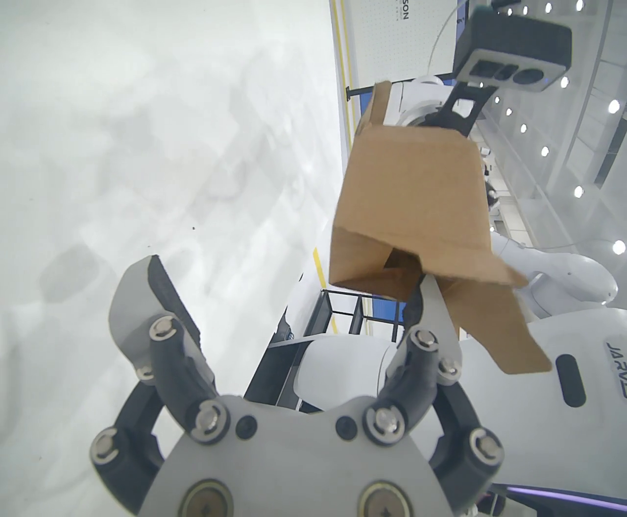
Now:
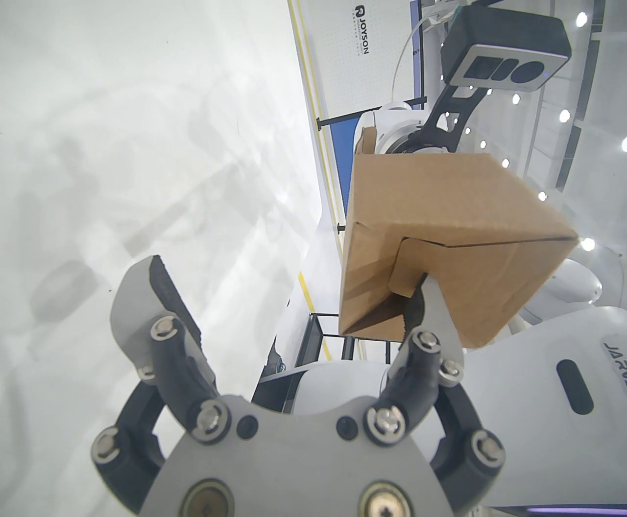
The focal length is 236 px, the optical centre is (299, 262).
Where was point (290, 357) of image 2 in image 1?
[299, 328]
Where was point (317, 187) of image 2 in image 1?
[340, 163]
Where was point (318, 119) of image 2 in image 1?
[348, 88]
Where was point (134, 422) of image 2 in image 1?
on the gripper
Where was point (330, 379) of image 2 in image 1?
[336, 349]
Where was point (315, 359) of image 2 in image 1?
[323, 331]
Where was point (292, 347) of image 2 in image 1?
[302, 319]
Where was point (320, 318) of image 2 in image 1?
[331, 295]
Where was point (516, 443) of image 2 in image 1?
[504, 425]
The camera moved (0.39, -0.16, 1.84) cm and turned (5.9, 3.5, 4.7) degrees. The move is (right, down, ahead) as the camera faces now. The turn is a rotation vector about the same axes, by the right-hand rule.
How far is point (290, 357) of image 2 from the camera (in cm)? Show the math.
Match in image 1: (299, 328)
Lens distortion: small
With the camera's turn undone = (299, 328) rotated by (-5.9, -3.5, -4.7) degrees = (291, 356)
Parallax in x = 291 - 290 = 1 px, too small to triangulate
Depth by eye ≈ 187.3 cm
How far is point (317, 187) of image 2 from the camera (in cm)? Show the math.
Match in image 1: (340, 163)
Lens distortion: small
With the camera's turn undone = (340, 163) rotated by (-5.9, -3.5, -4.7) degrees = (317, 189)
Parallax in y = 189 - 187 = 2 px, too small to triangulate
Depth by eye ≈ 66.1 cm
